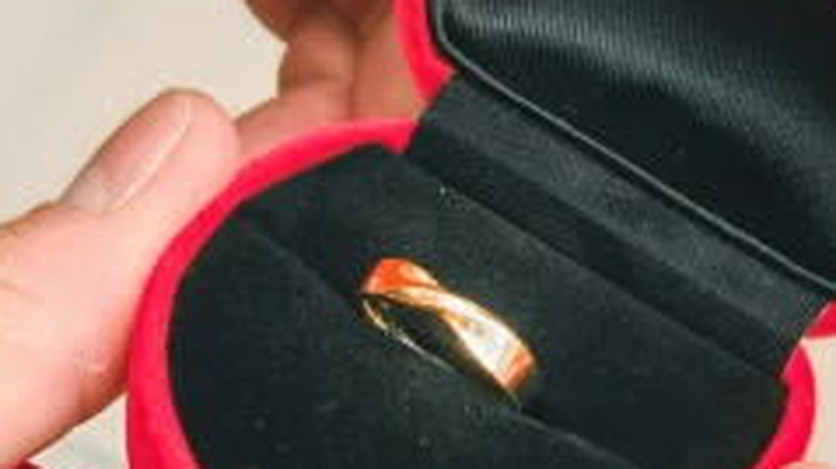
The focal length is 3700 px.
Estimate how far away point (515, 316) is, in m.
0.356
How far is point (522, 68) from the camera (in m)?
0.367
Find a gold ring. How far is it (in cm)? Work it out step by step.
Pixel: (445, 327)
Edges: (369, 274), (533, 386)
Apparent size = √((533 − 369)² + (386 − 274)²) = 199 px
Real size ≈ 1.9 cm
Distance = focal length × real size / apparent size = 3700 × 1.9 / 199 = 35.3 cm
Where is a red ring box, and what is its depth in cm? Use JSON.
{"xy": [592, 187], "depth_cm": 36.4}
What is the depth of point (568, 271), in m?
0.360
